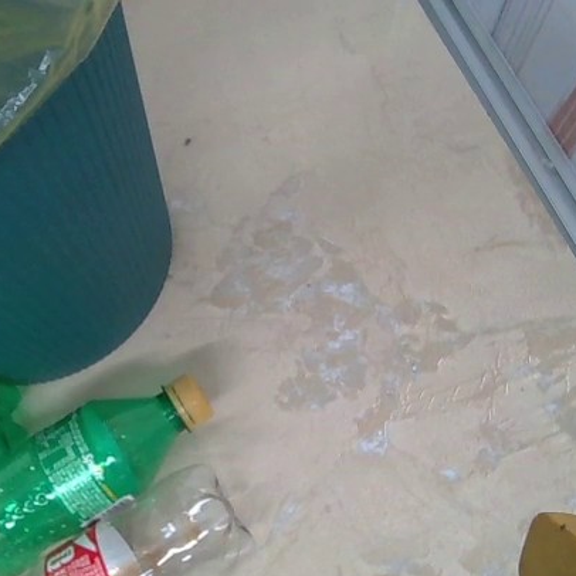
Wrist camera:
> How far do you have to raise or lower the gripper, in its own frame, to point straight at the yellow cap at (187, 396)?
Down: 99 mm
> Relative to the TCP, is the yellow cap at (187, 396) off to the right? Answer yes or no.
No
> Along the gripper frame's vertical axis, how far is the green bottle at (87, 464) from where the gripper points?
Down: 117 mm
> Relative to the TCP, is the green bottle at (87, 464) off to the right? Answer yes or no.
No
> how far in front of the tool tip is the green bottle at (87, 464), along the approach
Roughly 160 mm
